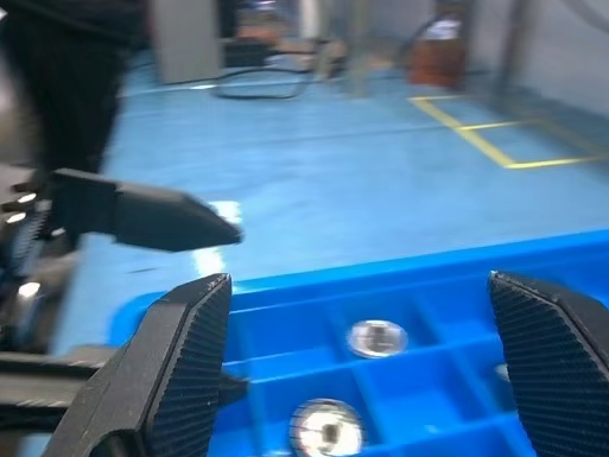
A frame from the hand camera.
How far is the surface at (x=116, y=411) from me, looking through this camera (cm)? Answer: 6.2cm.
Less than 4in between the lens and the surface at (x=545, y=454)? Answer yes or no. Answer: Yes.
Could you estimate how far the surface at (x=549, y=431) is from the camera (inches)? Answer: 3.1in.
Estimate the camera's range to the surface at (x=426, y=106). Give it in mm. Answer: 765mm.
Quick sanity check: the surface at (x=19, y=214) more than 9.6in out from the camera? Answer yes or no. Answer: No.
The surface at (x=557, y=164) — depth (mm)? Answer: 581mm.
